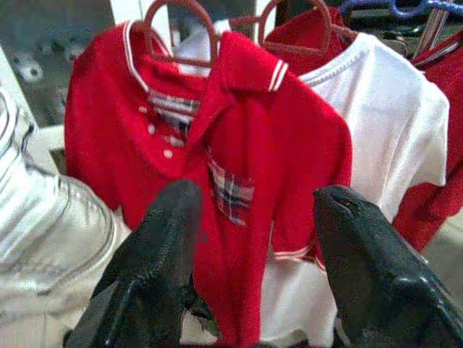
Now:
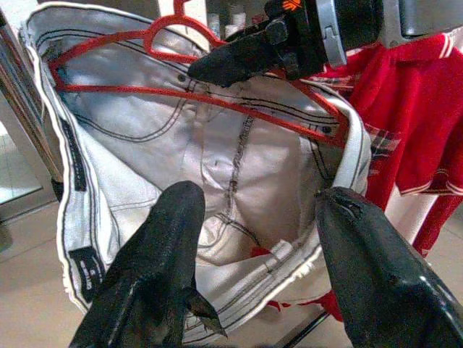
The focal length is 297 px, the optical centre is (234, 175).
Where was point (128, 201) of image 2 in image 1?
out of view
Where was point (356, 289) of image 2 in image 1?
on the gripper
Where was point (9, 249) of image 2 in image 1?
out of view
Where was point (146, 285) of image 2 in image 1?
on the gripper
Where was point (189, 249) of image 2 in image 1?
on the gripper
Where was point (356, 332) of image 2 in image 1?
on the gripper
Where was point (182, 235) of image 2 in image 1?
on the gripper
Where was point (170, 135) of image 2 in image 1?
out of view
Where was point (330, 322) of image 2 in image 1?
out of view
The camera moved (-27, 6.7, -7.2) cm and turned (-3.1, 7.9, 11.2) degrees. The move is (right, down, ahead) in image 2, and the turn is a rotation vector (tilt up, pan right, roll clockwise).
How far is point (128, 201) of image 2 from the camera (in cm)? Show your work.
Same point in image 1: out of view, so can't triangulate
Depth by eye ≈ 36.9 cm
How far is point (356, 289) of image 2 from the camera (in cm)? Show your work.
Same point in image 1: it moves with the camera, so can't triangulate
Depth by eye ≈ 7.2 cm
